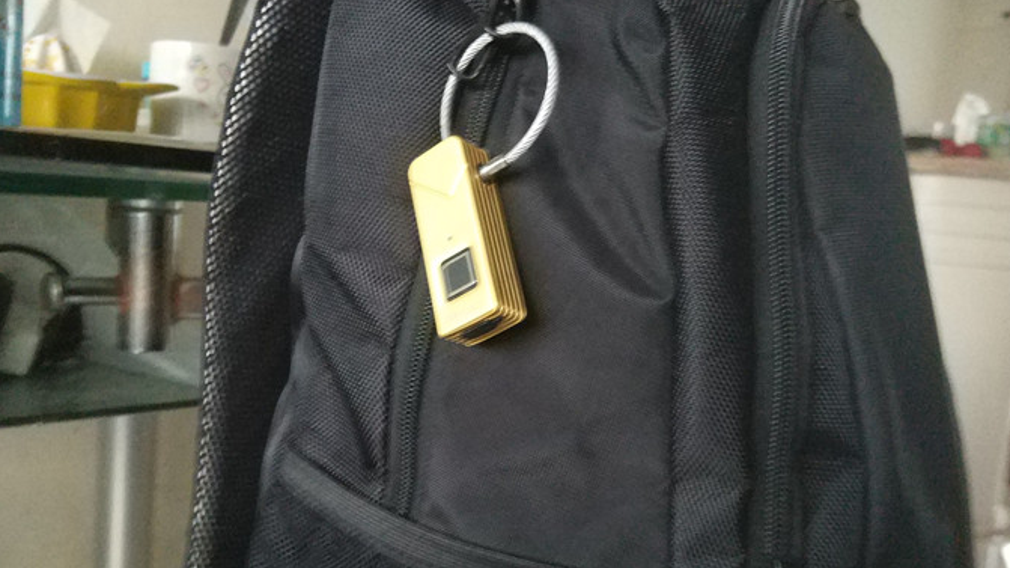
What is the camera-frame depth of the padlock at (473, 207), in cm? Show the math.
Opposite edges: (502, 23), (457, 344)
True size parallel to the image plane: about 12.1 cm
Apparent size = sqrt((502 - 457)^2 + (344 - 23)^2) = 324 px
Focal length: about 800 px
Depth = focal length * true size / apparent size = 800 * 12.1 / 324 = 29.9 cm
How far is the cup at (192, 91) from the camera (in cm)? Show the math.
Opposite edges: (192, 40), (192, 141)
True size parallel to the image plane: about 7.2 cm
Apparent size = 141 - 40 = 101 px
Depth = focal length * true size / apparent size = 800 * 7.2 / 101 = 57.0 cm
